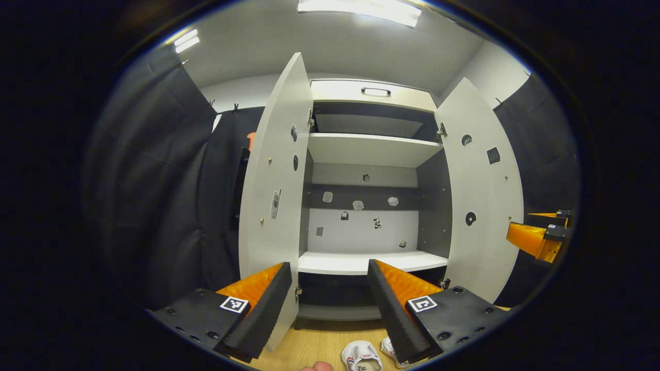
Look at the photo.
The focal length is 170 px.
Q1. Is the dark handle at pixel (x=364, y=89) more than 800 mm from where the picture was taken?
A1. No

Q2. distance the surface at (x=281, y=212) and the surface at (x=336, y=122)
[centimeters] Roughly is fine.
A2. Close to 59 cm.

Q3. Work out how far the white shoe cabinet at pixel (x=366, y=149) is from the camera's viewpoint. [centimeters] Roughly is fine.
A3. Estimated at 60 cm.

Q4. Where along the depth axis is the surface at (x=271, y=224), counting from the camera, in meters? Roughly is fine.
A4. I'd say 0.25 m.

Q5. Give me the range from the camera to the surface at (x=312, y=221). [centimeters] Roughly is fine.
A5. Roughly 69 cm.

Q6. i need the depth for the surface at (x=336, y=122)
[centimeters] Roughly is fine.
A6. 71 cm, roughly.

